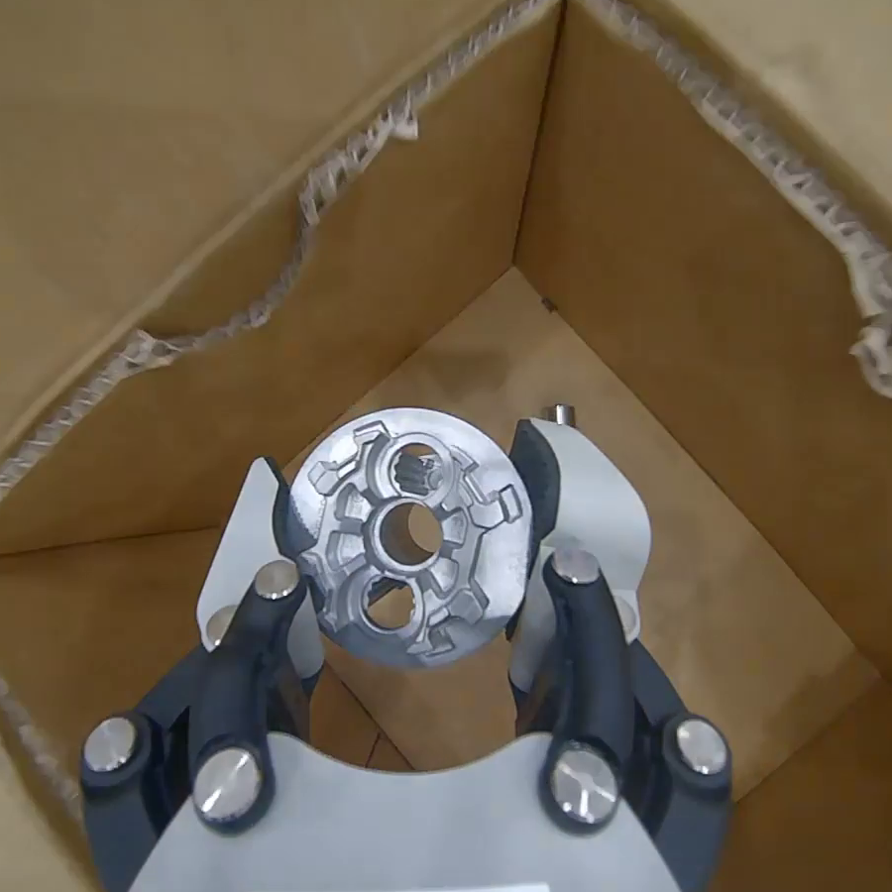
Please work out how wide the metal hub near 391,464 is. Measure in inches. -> 2.0 inches.
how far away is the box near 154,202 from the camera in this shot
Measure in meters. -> 0.104 meters.
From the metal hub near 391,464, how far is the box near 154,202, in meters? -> 0.079 meters.
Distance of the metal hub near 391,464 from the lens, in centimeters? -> 10.8 centimeters.
